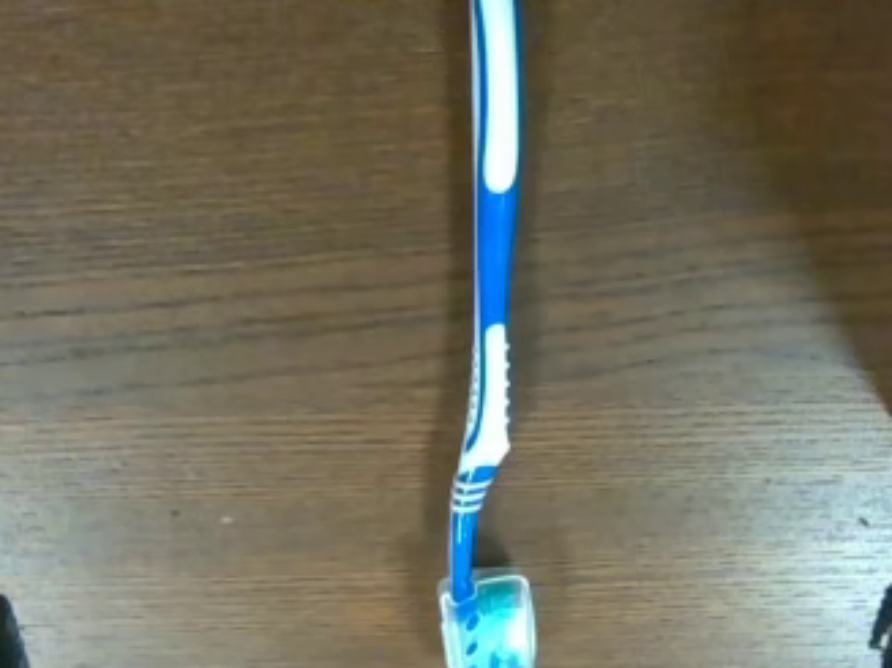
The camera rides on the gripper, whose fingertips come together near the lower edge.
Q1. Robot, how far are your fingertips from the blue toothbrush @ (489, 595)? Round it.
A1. ~0.14 m

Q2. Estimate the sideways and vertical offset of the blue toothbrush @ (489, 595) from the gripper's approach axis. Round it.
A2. right 0.01 m, down 0.09 m

